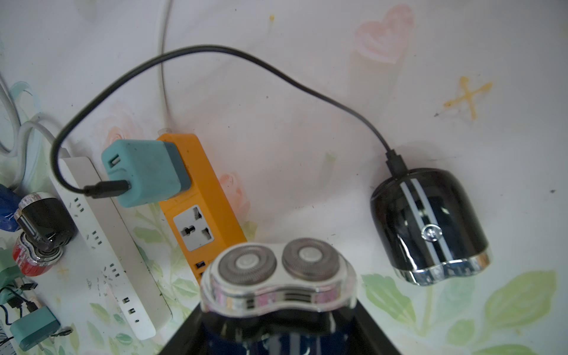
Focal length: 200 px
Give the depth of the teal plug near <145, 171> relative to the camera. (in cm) The range from the camera to the teal plug near <145, 171> is 13.7 cm.
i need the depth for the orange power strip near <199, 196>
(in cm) The camera sees the orange power strip near <199, 196> at a depth of 17.6 cm.
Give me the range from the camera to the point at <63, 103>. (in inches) The range from the camera to the point at <63, 103> is 9.8 in.
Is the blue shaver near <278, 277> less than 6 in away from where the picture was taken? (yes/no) yes
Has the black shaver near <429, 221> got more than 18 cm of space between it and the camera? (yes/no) no
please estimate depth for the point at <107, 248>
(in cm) The estimated depth of the point at <107, 248> from the camera is 23.4 cm.
